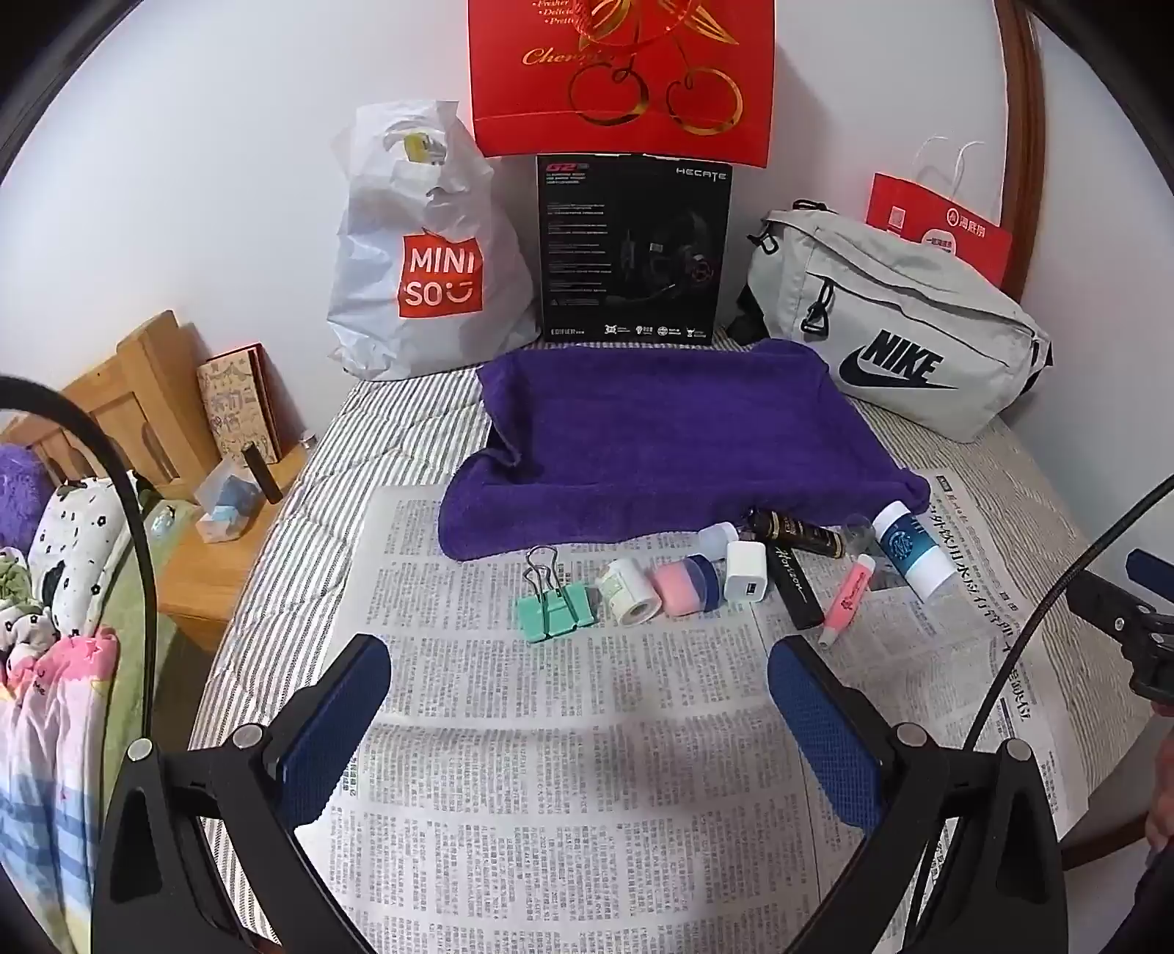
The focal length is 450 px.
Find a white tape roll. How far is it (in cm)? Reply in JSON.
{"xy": [629, 600], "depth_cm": 24.5}
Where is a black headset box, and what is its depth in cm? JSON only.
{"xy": [635, 250], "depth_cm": 43.6}
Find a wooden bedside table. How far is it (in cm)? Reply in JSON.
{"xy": [215, 552], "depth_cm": 51.6}
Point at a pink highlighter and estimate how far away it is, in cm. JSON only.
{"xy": [848, 599], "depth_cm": 25.2}
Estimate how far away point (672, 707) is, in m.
0.22
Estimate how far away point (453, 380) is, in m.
0.47
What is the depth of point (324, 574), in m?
0.29
